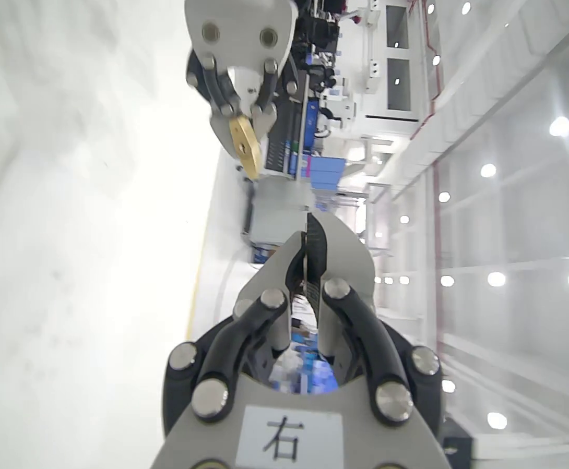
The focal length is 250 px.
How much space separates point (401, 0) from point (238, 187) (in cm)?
656.3

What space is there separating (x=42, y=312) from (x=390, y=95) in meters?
7.412

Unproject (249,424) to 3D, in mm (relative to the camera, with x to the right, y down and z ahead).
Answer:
(-9, 49, 64)

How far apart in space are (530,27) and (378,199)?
2958 millimetres

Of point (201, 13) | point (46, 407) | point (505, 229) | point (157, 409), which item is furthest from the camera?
point (505, 229)

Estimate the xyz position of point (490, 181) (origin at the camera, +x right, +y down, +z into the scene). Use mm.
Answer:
(3354, -864, 3781)

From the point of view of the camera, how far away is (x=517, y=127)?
3299mm

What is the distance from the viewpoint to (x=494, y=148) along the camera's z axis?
372.0 centimetres

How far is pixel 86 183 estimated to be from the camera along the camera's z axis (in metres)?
0.254

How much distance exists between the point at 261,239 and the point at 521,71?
3988 mm

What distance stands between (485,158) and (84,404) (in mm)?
5306

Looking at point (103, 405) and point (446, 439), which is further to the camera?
point (446, 439)

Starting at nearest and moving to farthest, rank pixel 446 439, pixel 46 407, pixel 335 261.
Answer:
pixel 335 261, pixel 46 407, pixel 446 439

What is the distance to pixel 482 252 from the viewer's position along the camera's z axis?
3.885 m

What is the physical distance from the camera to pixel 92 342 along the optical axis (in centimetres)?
27.1

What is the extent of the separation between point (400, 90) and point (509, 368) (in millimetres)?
6161

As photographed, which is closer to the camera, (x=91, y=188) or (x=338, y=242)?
(x=338, y=242)

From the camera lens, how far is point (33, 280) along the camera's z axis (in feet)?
0.683

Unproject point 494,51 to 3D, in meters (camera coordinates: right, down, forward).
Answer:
(3.117, -2.715, 3.287)

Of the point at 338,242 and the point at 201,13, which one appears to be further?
the point at 201,13

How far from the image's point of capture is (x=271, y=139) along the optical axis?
117.70 inches

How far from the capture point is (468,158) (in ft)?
14.041

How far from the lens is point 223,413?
6.4 centimetres
